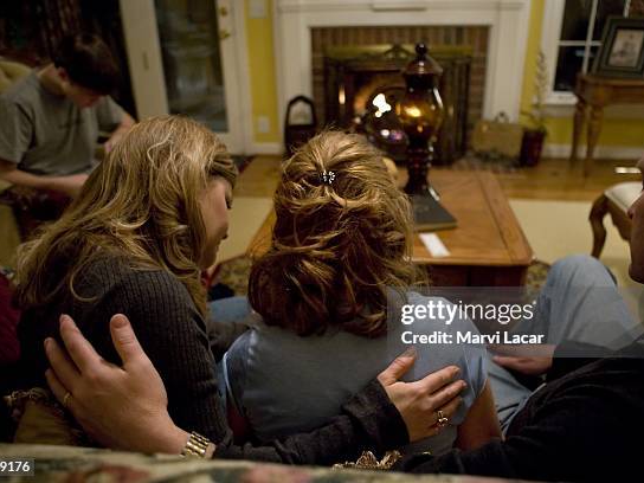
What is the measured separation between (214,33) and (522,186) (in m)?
2.41

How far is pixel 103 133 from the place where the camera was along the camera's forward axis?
8.11 feet

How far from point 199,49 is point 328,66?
3.40 feet

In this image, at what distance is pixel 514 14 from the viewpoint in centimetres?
354

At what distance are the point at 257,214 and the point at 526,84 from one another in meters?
2.10

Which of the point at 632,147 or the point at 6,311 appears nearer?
the point at 6,311

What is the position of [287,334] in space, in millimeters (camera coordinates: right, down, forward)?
(-52, 138, 819)

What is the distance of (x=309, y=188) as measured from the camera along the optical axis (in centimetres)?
87

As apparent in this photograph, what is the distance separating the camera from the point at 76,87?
6.44 ft

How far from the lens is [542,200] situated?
3199 mm

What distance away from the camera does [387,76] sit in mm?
3762

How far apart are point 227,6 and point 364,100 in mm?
1131

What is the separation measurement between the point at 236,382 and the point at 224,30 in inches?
137

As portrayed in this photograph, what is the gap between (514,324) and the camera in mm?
1005

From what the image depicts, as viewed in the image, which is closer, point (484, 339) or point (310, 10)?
point (484, 339)

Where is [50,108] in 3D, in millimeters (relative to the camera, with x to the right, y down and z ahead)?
(-1020, -500, 2070)

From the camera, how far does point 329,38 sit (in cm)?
379

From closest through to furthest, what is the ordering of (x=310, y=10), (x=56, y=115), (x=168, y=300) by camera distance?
(x=168, y=300), (x=56, y=115), (x=310, y=10)

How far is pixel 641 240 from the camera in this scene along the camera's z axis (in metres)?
0.69

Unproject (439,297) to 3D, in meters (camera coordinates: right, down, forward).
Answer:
(0.19, 0.09, 0.89)

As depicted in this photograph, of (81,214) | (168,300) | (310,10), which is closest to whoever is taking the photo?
(168,300)

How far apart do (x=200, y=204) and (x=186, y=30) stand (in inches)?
138

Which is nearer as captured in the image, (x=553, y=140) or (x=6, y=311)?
(x=6, y=311)
